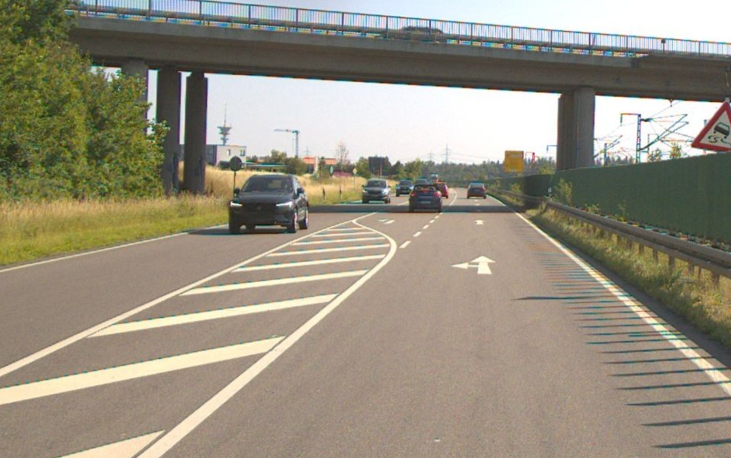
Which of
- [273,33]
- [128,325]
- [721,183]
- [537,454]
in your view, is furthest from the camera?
[273,33]

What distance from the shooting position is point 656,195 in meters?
22.7

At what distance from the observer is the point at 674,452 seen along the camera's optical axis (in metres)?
6.94

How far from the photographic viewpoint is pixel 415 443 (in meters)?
7.16

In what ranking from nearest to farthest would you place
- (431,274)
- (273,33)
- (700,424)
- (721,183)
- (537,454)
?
(537,454)
(700,424)
(721,183)
(431,274)
(273,33)

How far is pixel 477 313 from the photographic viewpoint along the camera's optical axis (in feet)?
46.8

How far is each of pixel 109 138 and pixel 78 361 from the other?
38.1m

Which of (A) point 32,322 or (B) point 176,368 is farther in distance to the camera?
(A) point 32,322

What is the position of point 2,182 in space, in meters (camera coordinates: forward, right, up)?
(35.63, -10.07, 1.27)

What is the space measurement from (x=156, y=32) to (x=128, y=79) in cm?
299

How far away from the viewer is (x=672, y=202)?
814 inches

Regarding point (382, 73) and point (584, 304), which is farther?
point (382, 73)

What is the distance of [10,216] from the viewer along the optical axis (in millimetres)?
29804

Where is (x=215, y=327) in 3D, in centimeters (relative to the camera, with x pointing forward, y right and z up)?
(1290, -153, -96)

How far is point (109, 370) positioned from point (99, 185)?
122ft

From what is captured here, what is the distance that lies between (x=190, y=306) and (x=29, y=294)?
2.72 metres

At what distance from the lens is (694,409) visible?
8.21m

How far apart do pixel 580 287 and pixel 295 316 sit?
18.1ft

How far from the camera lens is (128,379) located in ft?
31.6

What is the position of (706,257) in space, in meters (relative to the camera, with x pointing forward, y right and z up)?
(16.09, 4.58, -0.38)

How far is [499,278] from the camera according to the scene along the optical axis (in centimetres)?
1906

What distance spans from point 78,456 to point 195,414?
49.6 inches

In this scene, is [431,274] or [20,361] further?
[431,274]
